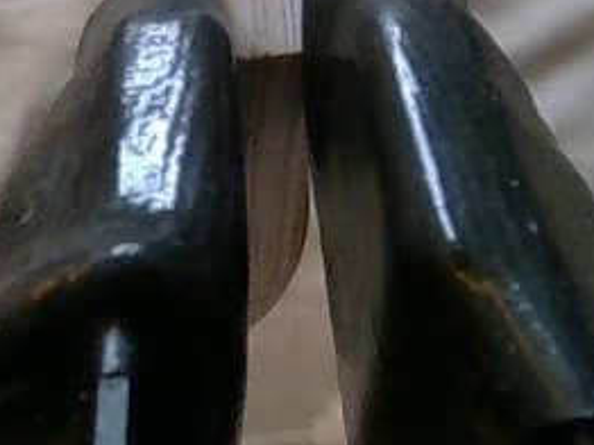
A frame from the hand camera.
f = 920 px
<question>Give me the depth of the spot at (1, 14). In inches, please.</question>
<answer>The depth is 14.3 in.</answer>
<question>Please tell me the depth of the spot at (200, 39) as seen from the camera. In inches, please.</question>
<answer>2.7 in, roughly.</answer>
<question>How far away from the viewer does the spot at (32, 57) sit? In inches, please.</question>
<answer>Around 13.8 in.</answer>
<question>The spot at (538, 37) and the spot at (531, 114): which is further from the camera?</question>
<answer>It's the spot at (538, 37).</answer>
